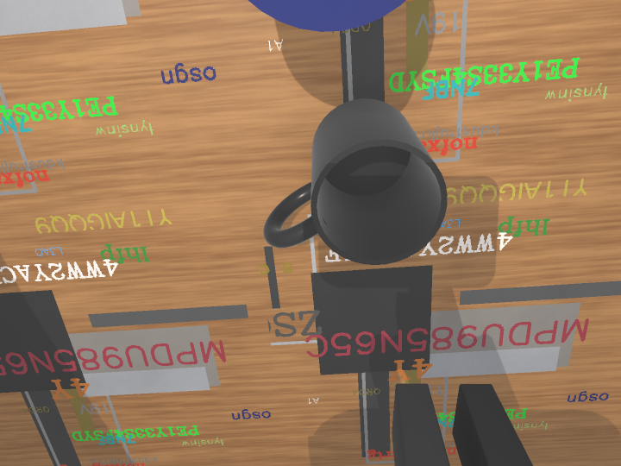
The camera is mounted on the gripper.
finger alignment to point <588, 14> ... Right by 12.8 cm, up by 6.0 cm.
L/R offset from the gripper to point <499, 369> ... Right by 12.2 cm.
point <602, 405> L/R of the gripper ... Right.
